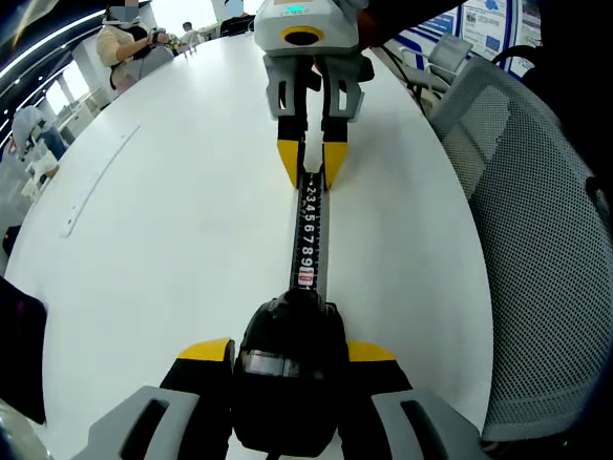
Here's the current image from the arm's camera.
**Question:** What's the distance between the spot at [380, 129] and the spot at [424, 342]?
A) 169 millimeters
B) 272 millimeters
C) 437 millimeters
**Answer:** B) 272 millimeters

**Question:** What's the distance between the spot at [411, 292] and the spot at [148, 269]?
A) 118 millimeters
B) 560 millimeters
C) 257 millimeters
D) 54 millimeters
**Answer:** C) 257 millimeters

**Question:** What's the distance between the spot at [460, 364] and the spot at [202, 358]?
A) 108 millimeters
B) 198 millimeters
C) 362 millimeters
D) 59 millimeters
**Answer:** B) 198 millimeters

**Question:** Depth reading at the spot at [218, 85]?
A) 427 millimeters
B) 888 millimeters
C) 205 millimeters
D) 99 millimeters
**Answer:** A) 427 millimeters

